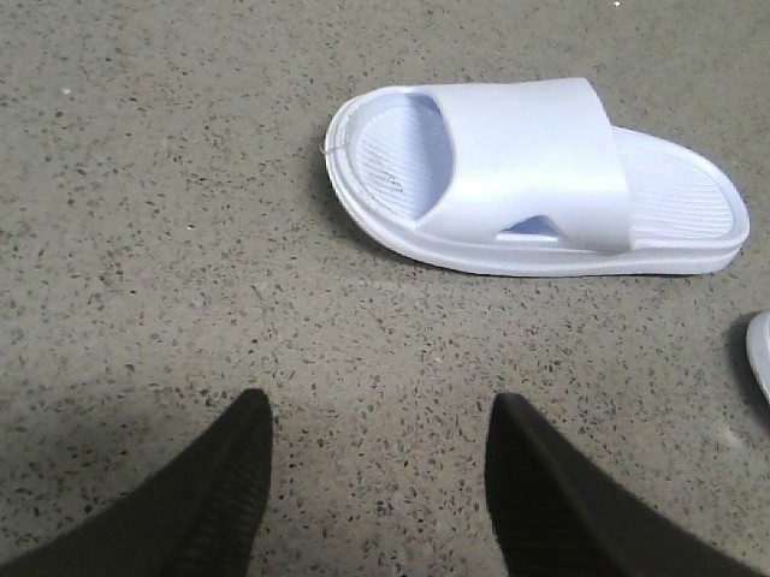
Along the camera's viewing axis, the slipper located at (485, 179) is twenty-four centimetres out.
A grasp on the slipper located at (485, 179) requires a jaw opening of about nine centimetres.
